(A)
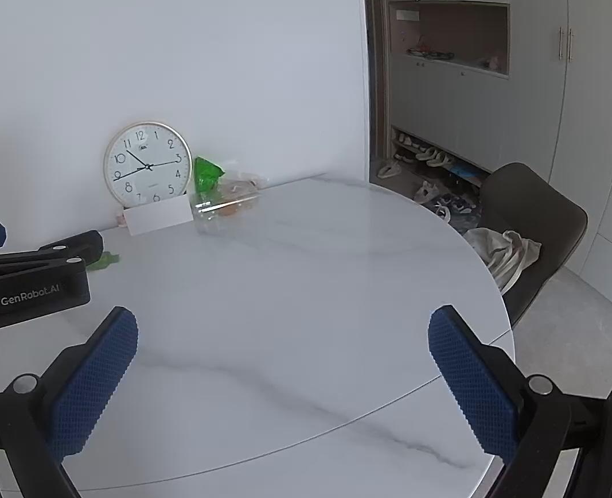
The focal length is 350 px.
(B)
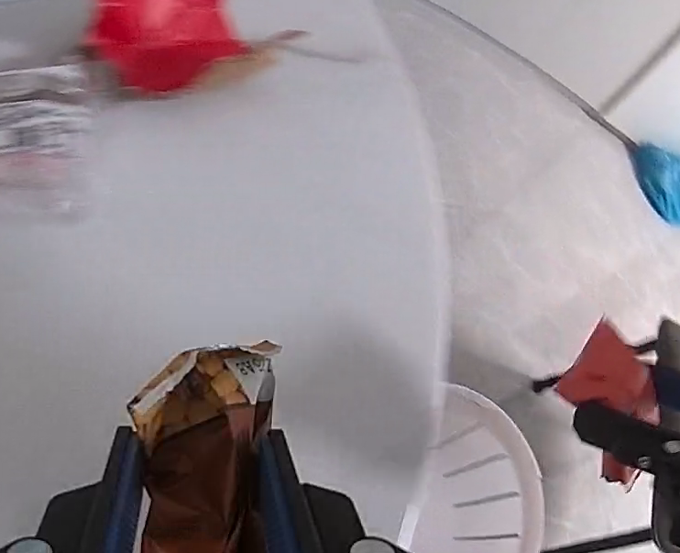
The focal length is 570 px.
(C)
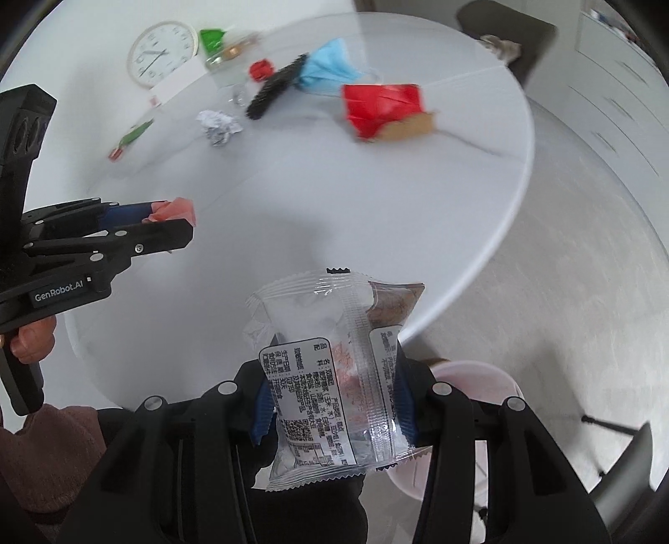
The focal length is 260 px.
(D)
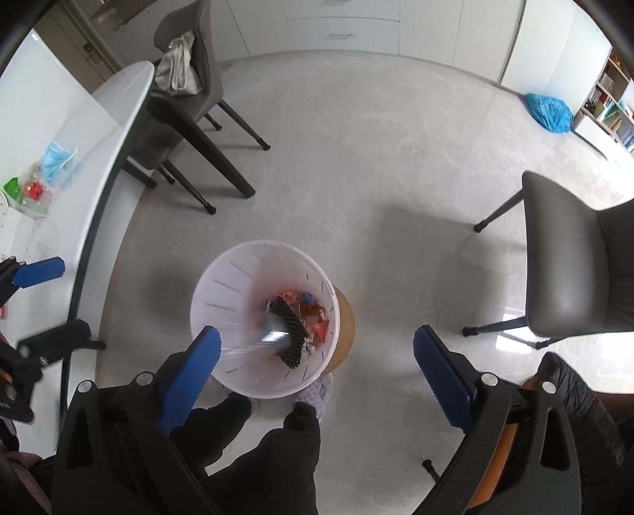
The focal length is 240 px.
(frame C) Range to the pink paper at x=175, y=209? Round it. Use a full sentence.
Looking through the camera, the pink paper at x=175, y=209 is about 14 cm away.
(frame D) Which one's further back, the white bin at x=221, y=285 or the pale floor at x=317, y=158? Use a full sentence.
Depth comparison of the white bin at x=221, y=285 and the pale floor at x=317, y=158: the farther is the pale floor.
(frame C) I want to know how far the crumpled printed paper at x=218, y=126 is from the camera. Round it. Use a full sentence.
Measured from the camera, the crumpled printed paper at x=218, y=126 is 30 cm away.
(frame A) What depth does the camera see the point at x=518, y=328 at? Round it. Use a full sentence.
The point at x=518, y=328 appears at a camera distance of 144 cm.
